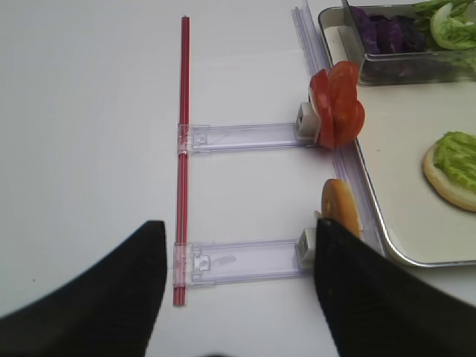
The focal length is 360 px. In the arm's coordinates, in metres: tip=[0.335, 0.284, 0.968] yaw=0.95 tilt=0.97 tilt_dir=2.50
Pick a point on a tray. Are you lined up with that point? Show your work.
Tray: at (428, 233)
Where the gripper would land if lowered straight down: (232, 342)
Offset right in the image ≈ 0.186 m
Offset up in the image ≈ 0.091 m
Image right, in the arm's axes = (cos(yaw), sin(yaw)) = (cos(0.95), sin(0.95)) = (0.582, 0.813)
Image up, in the arm's axes = (-sin(yaw), cos(yaw)) = (-0.813, 0.582)
Move = offset right × image right + offset up × image up = 0.186 × (0.582, 0.813) + 0.091 × (-0.813, 0.582) = (0.034, 0.204) m
New position = tip + move = (0.335, 0.284) + (0.034, 0.204) = (0.369, 0.488) m
Length of the move = √(0.034² + 0.204²) = 0.207 m
Lined up (within 0.02 m)? 0.207 ≥ 0.02, so no
